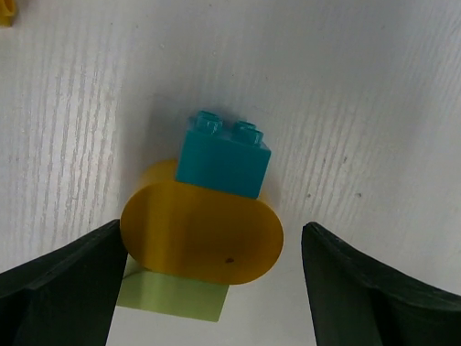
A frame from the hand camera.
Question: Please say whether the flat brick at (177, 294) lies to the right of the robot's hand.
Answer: No.

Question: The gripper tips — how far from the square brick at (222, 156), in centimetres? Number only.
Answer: 3.6

